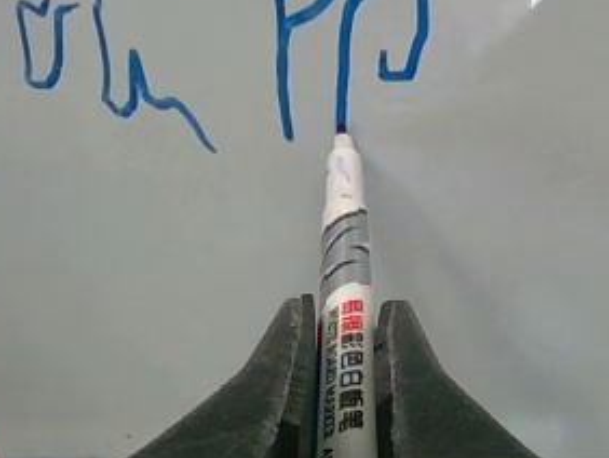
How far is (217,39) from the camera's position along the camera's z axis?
8.12 inches

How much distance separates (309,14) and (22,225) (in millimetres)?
124

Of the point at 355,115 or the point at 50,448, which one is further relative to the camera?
the point at 50,448

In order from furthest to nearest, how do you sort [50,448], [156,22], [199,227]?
[50,448] > [199,227] > [156,22]

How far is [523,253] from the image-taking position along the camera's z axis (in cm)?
19.6

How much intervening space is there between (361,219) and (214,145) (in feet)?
0.208

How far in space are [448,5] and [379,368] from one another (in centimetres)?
9.0

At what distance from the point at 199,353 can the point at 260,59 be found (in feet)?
0.322

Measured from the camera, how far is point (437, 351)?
0.220 m

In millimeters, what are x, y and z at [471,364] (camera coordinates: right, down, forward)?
(44, 35, 218)

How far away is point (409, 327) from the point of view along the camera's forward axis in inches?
5.18

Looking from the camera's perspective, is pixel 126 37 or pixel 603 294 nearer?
pixel 603 294

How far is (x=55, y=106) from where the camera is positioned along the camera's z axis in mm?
240

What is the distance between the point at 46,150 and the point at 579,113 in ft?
0.495

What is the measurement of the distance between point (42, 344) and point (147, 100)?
108 mm

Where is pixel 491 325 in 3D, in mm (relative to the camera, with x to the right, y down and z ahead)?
(47, 24, 209)

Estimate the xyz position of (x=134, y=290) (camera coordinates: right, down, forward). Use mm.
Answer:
(-50, 18, 259)

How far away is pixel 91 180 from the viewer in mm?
246

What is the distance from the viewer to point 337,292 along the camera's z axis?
5.82 inches

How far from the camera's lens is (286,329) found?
13.2cm

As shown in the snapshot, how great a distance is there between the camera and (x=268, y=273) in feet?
0.765

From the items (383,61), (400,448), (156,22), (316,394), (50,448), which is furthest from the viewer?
(50,448)

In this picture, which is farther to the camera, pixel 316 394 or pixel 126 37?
pixel 126 37
